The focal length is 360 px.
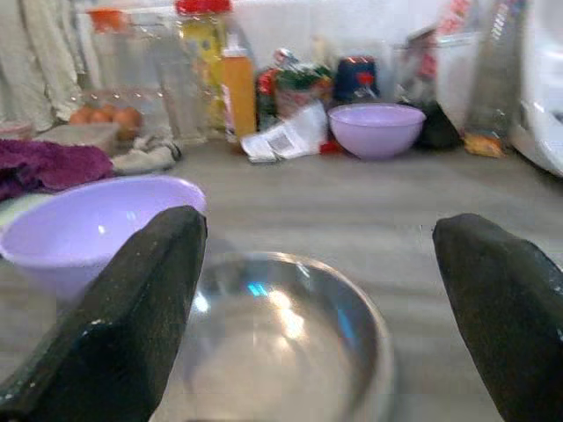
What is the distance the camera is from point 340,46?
0.63 metres

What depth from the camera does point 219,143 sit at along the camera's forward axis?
2.176 feet

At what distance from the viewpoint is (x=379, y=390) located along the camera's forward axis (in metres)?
0.16

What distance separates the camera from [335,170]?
509 millimetres

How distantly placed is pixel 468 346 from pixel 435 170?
1.455 feet

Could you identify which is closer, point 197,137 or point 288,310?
point 288,310

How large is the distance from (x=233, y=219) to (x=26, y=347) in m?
0.21

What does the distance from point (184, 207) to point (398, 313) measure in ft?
0.62

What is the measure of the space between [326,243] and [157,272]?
27.3 cm

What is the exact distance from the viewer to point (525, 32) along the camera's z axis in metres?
0.43

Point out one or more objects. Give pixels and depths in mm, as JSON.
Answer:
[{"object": "steel bowl", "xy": [281, 344], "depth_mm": 220}]

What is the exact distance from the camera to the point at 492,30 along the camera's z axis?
0.54 metres

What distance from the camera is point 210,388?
0.649ft

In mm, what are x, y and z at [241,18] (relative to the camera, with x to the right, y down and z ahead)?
(-74, -356, 682)

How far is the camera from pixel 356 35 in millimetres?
630

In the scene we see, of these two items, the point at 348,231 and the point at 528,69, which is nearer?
the point at 348,231

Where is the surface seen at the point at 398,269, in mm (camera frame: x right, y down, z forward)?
(95, 52, 288)

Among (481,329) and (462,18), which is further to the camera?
(462,18)
